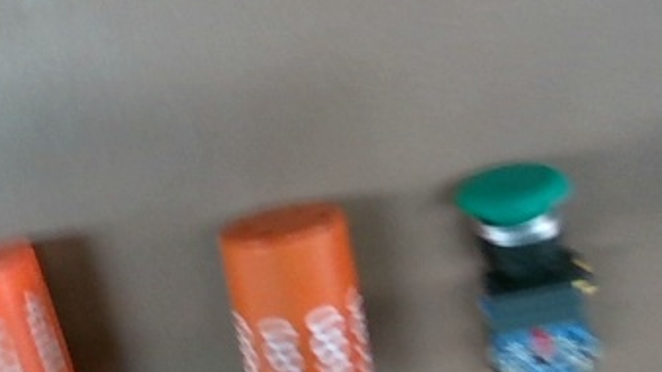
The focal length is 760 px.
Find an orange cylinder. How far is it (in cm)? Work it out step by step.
Position in the image: (302, 337)
Endpoints: (238, 342), (365, 318)
Size in the image = sqrt((365 - 238)**2 + (342 - 318)**2) = 129 px
True size ~ 4.5 cm
Depth = focal length * true size / size in the image = 760 * 4.5 / 129 = 26.5 cm
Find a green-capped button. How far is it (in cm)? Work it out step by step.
Position in the image: (516, 192)
Endpoints: (457, 193), (568, 193)
Size in the image = 568 - 457 = 111 px
True size ~ 3.9 cm
Depth = focal length * true size / size in the image = 760 * 3.9 / 111 = 26.7 cm
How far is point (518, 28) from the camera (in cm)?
26.8
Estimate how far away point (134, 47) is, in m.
0.278
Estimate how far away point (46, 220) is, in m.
0.298
